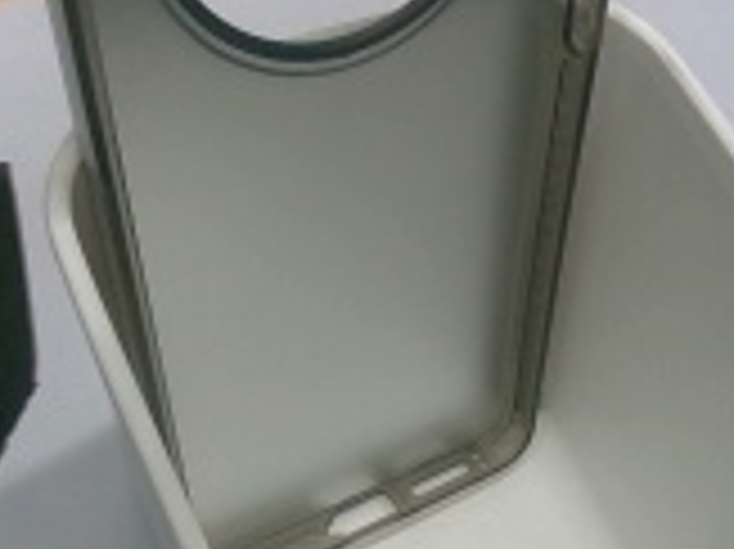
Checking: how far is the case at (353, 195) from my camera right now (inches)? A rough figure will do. 6
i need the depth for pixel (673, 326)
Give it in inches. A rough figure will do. 7
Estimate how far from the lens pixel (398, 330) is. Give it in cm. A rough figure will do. 18
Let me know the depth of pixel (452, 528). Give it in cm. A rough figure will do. 20
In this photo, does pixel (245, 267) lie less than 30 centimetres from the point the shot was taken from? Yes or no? yes
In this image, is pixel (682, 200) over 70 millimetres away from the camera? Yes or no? yes
